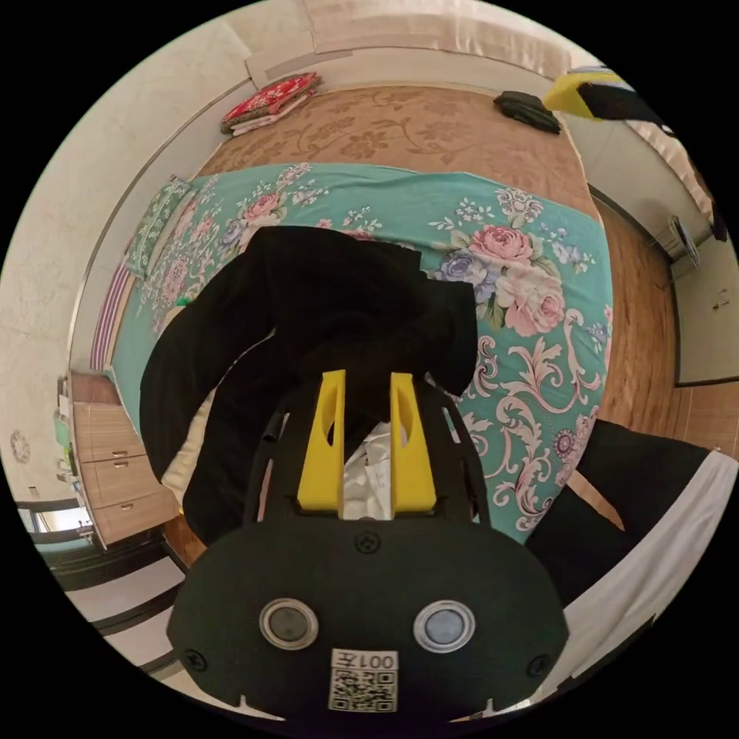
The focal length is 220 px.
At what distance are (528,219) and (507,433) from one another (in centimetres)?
64.6

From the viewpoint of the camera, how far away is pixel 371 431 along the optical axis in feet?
1.548

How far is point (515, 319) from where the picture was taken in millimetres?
456

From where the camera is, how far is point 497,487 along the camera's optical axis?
0.425 meters

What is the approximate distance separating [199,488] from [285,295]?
65.4 centimetres

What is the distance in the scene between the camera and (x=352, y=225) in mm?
567

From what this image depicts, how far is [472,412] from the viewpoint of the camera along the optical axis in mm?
462

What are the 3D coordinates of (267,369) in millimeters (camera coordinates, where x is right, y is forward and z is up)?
(-240, 459, 16)

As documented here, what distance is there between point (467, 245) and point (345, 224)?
37.3 centimetres

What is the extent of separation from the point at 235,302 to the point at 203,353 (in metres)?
0.162

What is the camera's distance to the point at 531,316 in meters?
0.445

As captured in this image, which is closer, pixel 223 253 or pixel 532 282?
pixel 532 282

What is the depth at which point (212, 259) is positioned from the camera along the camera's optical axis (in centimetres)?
71.5

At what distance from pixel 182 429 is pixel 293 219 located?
32.40 inches

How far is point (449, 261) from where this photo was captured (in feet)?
1.638

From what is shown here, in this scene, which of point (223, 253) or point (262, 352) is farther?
point (223, 253)

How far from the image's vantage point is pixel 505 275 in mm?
464

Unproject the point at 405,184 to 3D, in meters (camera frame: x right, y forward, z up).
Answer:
(0.112, 0.550, 0.649)

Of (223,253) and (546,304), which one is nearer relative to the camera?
(546,304)

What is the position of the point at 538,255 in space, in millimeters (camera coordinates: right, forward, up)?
(472, 445, 342)

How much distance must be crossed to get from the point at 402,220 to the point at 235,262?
0.482 metres
